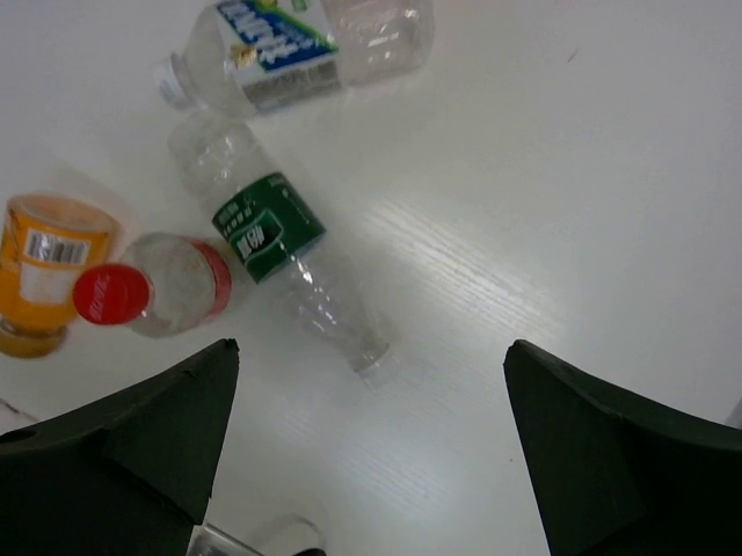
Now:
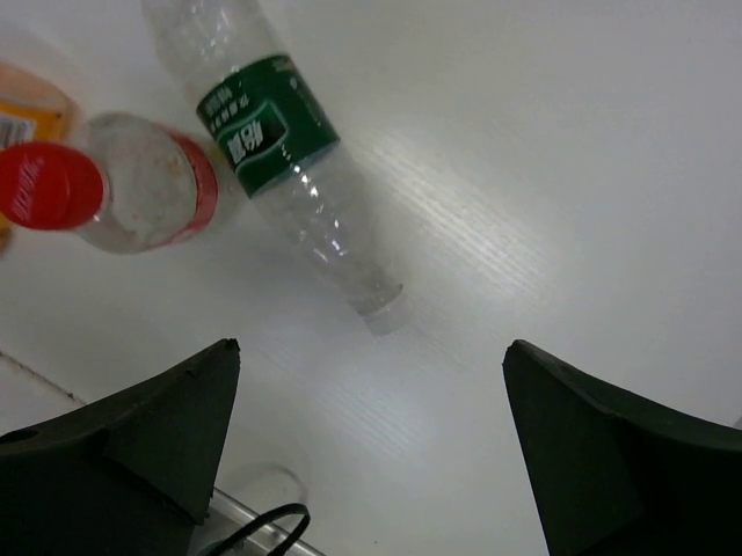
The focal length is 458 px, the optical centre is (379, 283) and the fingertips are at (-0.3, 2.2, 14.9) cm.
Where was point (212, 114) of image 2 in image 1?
[224, 223]
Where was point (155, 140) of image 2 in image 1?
[183, 250]
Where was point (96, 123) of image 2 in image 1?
[140, 242]
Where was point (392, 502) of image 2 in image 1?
[404, 543]
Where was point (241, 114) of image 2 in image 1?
[246, 221]
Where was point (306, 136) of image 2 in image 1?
[298, 232]
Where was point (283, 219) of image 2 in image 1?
[285, 299]
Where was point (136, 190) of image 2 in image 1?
[170, 289]
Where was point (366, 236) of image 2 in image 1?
[354, 305]
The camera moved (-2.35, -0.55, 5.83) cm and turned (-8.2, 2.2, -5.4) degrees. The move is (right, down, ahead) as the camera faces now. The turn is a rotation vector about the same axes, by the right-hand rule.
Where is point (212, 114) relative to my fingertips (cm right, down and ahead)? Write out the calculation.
Same point in image 1: (224, 223)
Lens distortion: small, but the parallax is too slight for a reliable depth
Depth by eye ~ 23.7 cm
Right of the camera ~ -8.7 cm
Down from the camera ~ -8.9 cm
From the fingertips = (right, down, depth) - fingertips = (-8.7, -8.9, 23.7) - (-0.3, 2.2, 14.9) = (-8.4, -11.1, 8.8) cm
Between the fingers? no
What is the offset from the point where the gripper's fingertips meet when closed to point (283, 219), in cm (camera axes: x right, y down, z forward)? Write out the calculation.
Same point in image 1: (285, 299)
Lens distortion: small
Without the rotation = (285, 299) rotated by (8.2, -2.2, 5.4) degrees = (268, 223)
Parallax in x = 268 - 283 = -15 px
Pixels from centre = 268 - 379 = -111 px
Depth = (focal length * move right - pixels from centre * move ahead) / parallax = (458 * (-2.35) - (-111) * 5.83) / (-15) = (-1076.3 - (-647.13)) / (-15) = -429.17 / (-15) = 28.6 cm
Right of the camera = (x - centre x) * depth / focal length = (283 - 379) * 28.6 / 458 = -6.0 cm
Down from the camera = (y - centre y) * depth / focal length = (219 - 283) * 28.6 / 458 = -4.0 cm
From the fingertips = (right, down, depth) - fingertips = (-6.0, -4.0, 28.6) - (-0.3, 2.2, 14.9) = (-5.7, -6.2, 13.7) cm
Between the fingers? no
